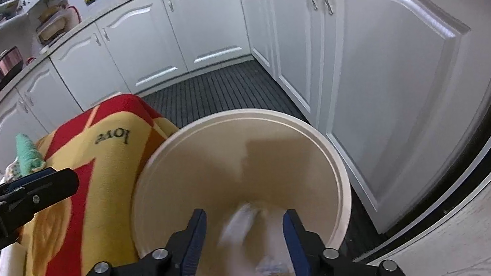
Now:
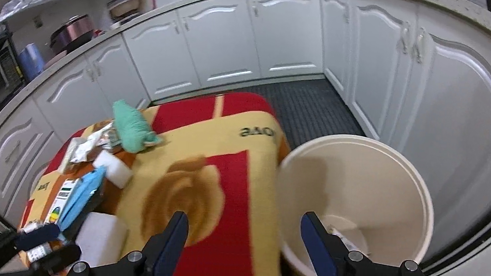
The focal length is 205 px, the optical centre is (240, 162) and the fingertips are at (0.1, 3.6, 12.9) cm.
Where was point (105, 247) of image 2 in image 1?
[8, 271]
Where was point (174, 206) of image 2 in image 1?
[46, 224]
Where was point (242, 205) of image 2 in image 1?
[80, 215]
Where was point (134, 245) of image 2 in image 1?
[28, 264]
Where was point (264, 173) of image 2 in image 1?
[102, 179]
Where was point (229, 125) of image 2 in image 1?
[91, 135]
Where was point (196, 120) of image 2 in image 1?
[72, 137]
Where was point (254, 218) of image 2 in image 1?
[87, 227]
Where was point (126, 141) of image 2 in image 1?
[22, 171]
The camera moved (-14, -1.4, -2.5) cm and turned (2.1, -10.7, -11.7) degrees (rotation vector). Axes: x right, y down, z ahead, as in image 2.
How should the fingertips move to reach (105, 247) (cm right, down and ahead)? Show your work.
Same point in image 1: (8, 271)
Lens distortion: too large to triangulate
Estimated depth ≈ 16.6 cm
Right of the camera ≈ -14.1 cm
Down from the camera ≈ 8.8 cm
From the fingertips = (right, down, depth) - fingertips = (-14.1, 8.8, 16.6) - (0.1, 3.6, 12.9) = (-14.2, 5.2, 3.7) cm
If I closed now, would that point be between the fingertips? no
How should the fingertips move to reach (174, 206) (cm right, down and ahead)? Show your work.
Same point in image 1: (46, 224)
Lens distortion: too large to triangulate
Estimated depth ≈ 22.0 cm
Right of the camera ≈ -7.5 cm
Down from the camera ≈ 4.9 cm
From the fingertips = (right, down, depth) - fingertips = (-7.5, 4.9, 22.0) - (0.1, 3.6, 12.9) = (-7.6, 1.3, 9.1) cm
If I closed now, would that point be between the fingertips? no
